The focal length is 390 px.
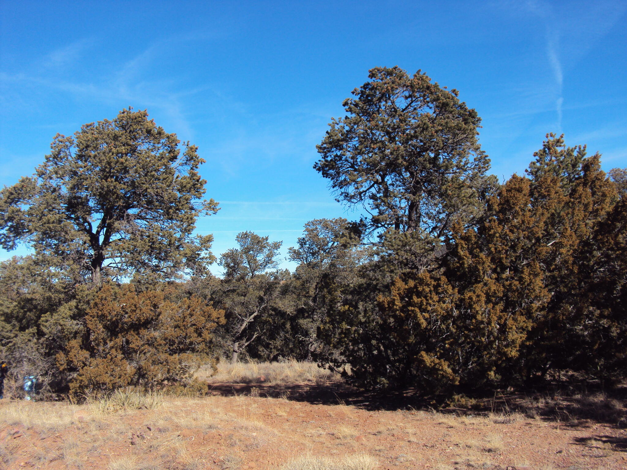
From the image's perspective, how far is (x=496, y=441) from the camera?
6465 millimetres

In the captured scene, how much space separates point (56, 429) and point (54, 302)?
7.29m

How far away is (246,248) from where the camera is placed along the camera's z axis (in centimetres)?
2509

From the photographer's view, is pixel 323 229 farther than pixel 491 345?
Yes

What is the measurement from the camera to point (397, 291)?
31.5ft

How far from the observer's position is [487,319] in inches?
328

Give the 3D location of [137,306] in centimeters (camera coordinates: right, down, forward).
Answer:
(-507, 207, 1113)

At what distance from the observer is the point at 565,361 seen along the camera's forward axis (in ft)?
29.7

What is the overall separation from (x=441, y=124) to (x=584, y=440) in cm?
819

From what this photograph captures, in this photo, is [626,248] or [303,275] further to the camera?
[303,275]

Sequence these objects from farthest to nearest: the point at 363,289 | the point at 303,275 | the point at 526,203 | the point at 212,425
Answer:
the point at 303,275
the point at 363,289
the point at 526,203
the point at 212,425

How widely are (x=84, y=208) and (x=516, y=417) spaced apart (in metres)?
15.2

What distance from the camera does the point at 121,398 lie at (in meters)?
10.1

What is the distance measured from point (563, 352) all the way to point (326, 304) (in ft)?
32.9

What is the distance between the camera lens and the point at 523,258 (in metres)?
9.37

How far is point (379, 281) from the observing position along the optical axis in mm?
11070

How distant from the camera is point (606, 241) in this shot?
8703 millimetres

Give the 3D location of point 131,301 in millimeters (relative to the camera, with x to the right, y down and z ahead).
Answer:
(-5204, 1901, 11016)

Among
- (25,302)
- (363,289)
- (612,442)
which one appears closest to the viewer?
(612,442)

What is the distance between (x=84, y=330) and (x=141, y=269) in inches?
123

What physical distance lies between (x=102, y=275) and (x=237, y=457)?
1092 centimetres

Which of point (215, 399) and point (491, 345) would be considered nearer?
point (491, 345)

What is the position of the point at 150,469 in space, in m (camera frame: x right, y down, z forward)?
(-2.43, 3.50, 5.75)
